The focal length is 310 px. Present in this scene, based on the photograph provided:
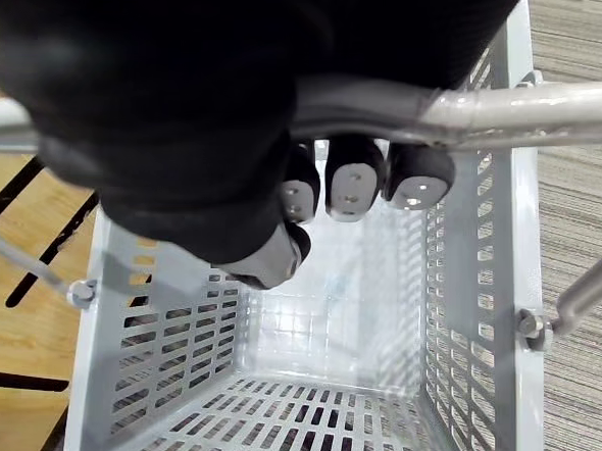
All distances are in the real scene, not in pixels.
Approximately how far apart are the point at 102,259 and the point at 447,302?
287 mm

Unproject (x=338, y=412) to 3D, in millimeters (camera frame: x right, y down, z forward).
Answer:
(36, 184, 300)

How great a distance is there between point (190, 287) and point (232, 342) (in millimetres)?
108

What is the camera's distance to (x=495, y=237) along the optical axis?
182 mm

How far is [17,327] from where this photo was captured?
0.358 metres

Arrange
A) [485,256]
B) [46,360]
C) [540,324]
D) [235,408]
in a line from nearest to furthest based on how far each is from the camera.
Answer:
[540,324], [485,256], [235,408], [46,360]

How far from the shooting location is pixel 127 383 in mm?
235

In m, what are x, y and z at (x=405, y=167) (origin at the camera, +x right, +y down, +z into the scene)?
(0.028, -0.015, 0.084)

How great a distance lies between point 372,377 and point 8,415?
466 mm

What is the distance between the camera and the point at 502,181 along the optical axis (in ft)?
0.586

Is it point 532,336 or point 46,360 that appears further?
point 46,360

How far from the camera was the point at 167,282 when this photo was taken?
0.271 meters

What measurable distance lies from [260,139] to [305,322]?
0.357 meters

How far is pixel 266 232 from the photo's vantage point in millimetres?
79

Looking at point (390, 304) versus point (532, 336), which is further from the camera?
point (390, 304)

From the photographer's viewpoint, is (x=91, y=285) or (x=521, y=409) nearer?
(x=521, y=409)

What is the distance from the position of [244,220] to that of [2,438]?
55.4 centimetres

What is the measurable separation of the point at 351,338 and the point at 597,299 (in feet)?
0.859

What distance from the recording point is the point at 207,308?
0.326 meters

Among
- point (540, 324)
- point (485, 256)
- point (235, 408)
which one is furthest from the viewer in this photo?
point (235, 408)

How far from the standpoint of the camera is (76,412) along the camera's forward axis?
0.202m

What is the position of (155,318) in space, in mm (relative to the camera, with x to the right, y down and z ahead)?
(-126, 81, 261)

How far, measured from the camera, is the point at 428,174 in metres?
0.082
